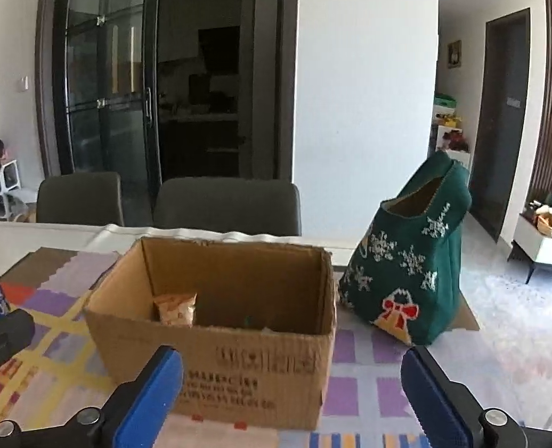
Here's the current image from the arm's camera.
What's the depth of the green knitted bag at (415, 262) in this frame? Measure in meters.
I'd estimate 0.39 m.
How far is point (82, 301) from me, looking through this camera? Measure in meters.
The camera is 0.51 m from point (82, 301).
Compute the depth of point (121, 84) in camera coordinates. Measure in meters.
I'd say 1.56 m.
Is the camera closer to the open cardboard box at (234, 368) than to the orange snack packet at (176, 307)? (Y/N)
Y
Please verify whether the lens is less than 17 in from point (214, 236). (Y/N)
N
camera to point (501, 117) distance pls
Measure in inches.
Depth: 101 in.
